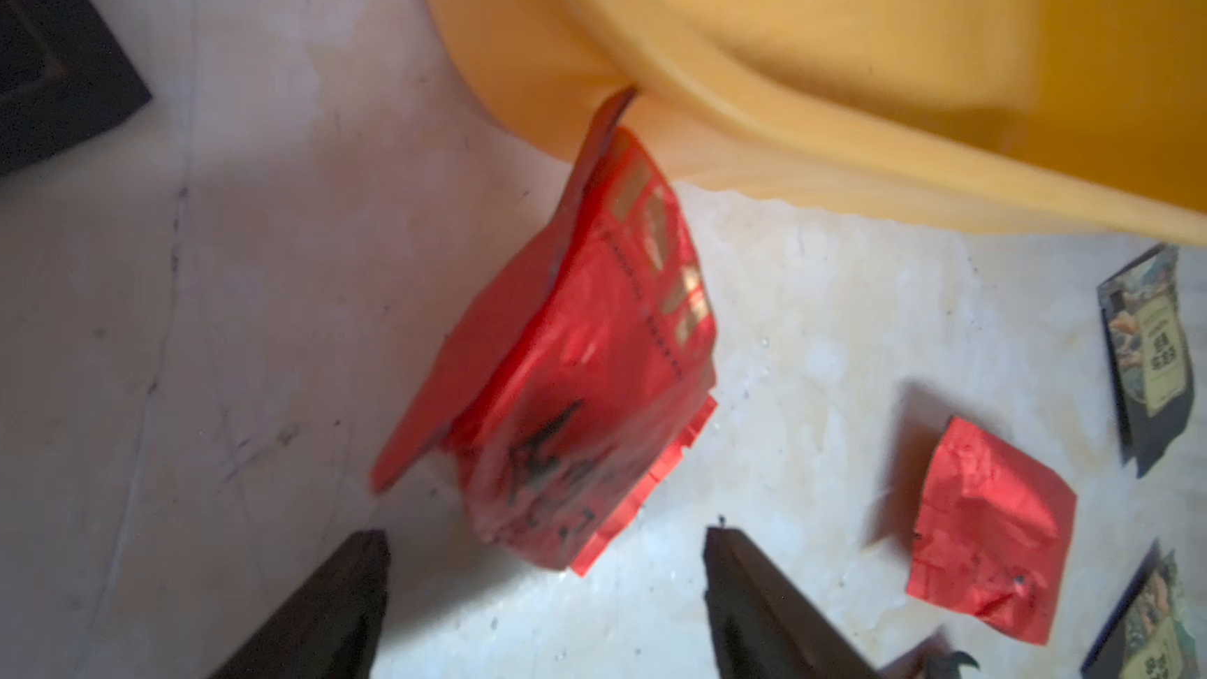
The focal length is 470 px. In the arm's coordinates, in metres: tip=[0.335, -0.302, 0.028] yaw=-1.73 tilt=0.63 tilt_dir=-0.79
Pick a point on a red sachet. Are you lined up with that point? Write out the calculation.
Red sachet: pixel (999, 507)
Spot straight below the gripper: (513, 520)
Offset right in the image ≈ 0.167 m
Offset up in the image ≈ -0.018 m, ignoring height (the point only appears above the landing spot because of the viewpoint)
Image right, in the arm's axes = (cos(yaw), sin(yaw)) = (cos(-1.73), sin(-1.73)) = (-0.159, -0.987)
Image up, in the arm's axes = (-sin(yaw), cos(yaw)) = (0.987, -0.159)
Move = offset right × image right + offset up × image up = 0.167 × (-0.159, -0.987) + (-0.018) × (0.987, -0.159) = (-0.044, -0.162) m
New position = tip + move = (0.335, -0.302) + (-0.044, -0.162) = (0.291, -0.464) m
Length of the move = √((-0.044)² + (-0.162)²) = 0.168 m
Lined up (within 0.02 m)? 0.168 ≥ 0.02, so no
